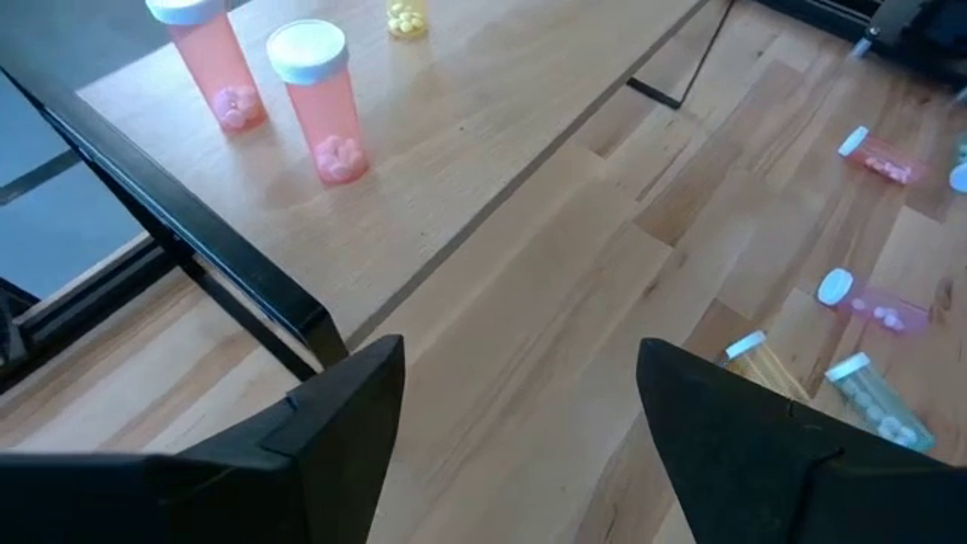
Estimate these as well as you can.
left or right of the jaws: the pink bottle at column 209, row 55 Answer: Left
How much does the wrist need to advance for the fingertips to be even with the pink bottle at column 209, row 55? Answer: About 11.5 centimeters
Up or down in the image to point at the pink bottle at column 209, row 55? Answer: Up
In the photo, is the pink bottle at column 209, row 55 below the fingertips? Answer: No
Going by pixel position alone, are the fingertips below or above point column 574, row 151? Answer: Below
